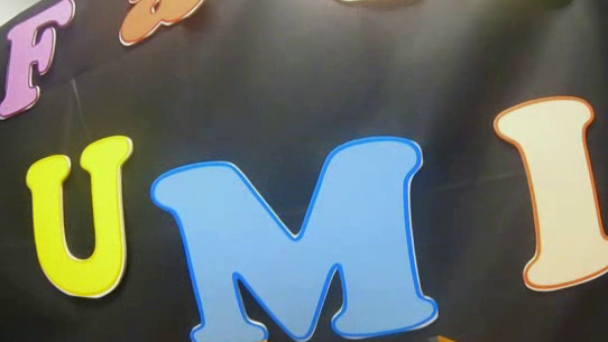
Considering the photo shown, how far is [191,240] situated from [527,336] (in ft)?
1.527

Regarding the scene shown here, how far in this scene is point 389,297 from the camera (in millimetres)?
392

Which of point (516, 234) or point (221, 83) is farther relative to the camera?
point (221, 83)

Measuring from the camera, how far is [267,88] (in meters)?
0.463

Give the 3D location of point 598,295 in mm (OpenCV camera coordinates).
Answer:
(399, 192, 342)

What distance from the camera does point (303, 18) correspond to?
475 mm

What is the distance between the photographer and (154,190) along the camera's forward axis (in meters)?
0.463

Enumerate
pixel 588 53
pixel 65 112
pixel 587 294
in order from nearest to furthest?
pixel 587 294
pixel 588 53
pixel 65 112

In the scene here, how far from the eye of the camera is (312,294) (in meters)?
0.402

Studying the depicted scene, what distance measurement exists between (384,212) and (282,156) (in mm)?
146

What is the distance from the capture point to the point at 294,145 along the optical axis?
443 mm

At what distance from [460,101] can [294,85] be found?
217 mm

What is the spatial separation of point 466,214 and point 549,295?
0.577 feet

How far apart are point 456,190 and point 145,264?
42.7cm

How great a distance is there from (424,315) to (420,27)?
0.438 metres

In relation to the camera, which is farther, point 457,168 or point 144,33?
point 144,33

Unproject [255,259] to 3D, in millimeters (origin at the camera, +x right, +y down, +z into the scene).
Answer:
(-61, 120, 421)

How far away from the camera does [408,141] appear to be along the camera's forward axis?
1.394 feet

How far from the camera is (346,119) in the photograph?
1.446ft

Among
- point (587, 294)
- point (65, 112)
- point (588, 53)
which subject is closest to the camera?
point (587, 294)

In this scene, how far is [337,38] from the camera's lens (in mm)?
463

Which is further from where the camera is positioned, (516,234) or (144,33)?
(144,33)

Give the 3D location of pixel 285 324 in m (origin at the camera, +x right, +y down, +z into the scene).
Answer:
(-0.027, 0.210, 0.401)
